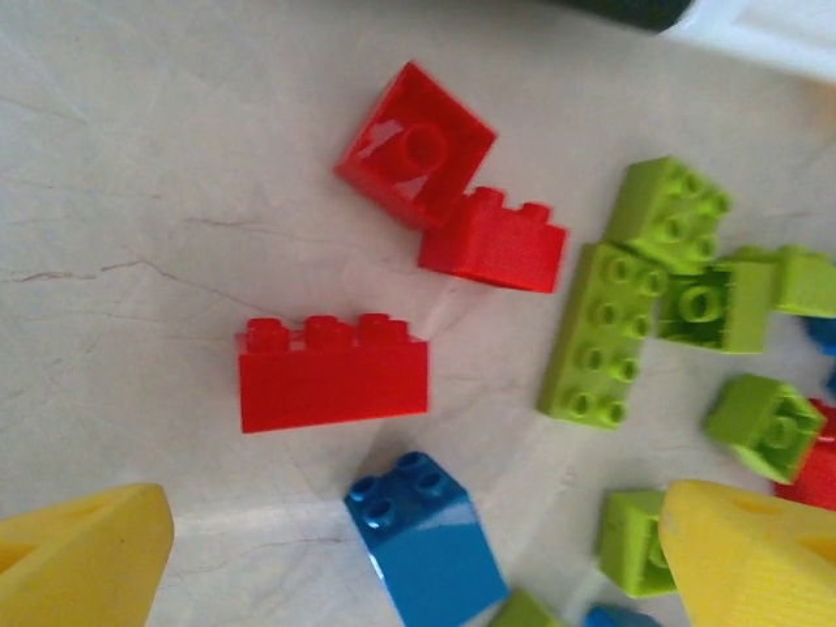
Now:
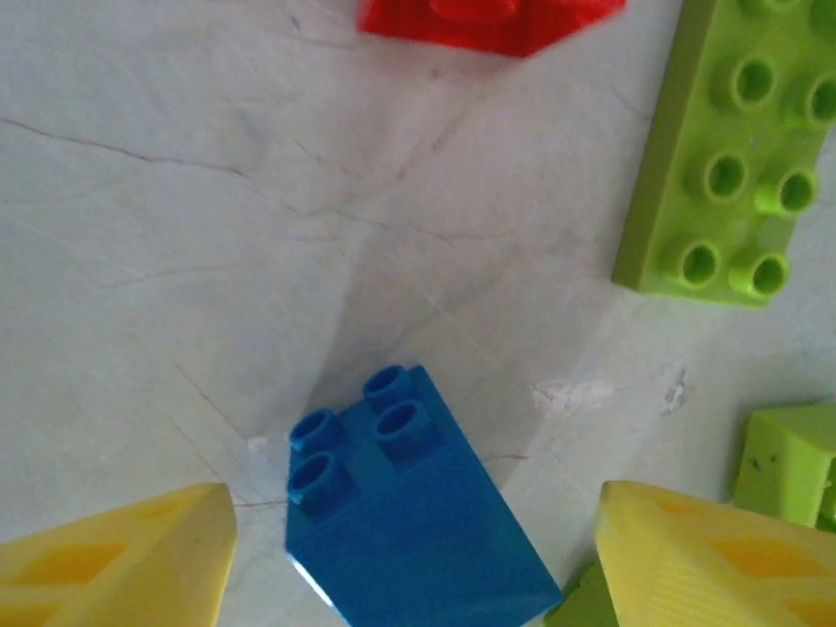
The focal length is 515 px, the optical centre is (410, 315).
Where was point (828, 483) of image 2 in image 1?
[648, 536]
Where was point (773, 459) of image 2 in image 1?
[622, 523]
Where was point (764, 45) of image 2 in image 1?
[613, 297]
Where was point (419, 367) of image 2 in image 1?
[426, 454]
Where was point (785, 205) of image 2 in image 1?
[625, 376]
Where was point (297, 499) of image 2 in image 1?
[373, 525]
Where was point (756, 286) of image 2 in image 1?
[611, 418]
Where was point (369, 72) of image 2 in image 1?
[419, 287]
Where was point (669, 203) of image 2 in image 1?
[567, 370]
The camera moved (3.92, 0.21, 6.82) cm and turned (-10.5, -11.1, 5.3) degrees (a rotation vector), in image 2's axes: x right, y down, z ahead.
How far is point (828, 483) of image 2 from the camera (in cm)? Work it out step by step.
Match in image 1: (648, 536)
Lens distortion: small
With the camera's turn undone = (648, 536) rotated by (10.5, 11.1, -5.3) degrees = (781, 422)
Shift in y = 422 - 483 = -61 px
Pixels from centre = 422 - 315 = 107 px
Depth = (focal length * move down - pixels from centre * move ahead) / shift = (515 * 0.21 - 107 * 6.82) / (-61) = (108.15 - 729.74) / (-61) = -621.59 / (-61) = 10.2 cm
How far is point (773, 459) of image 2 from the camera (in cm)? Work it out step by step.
Match in image 1: (622, 523)
Lens distortion: small
With the camera's turn undone = (622, 523) rotated by (10.5, 11.1, -5.3) degrees = (750, 410)
Shift in y = 410 - 459 = -49 px
Pixels from centre = 410 - 315 = 95 px
Depth = (focal length * move down - pixels from centre * move ahead) / shift = (515 * 0.21 - 95 * 6.82) / (-49) = (108.15 - 647.9) / (-49) = -539.75 / (-49) = 11.0 cm
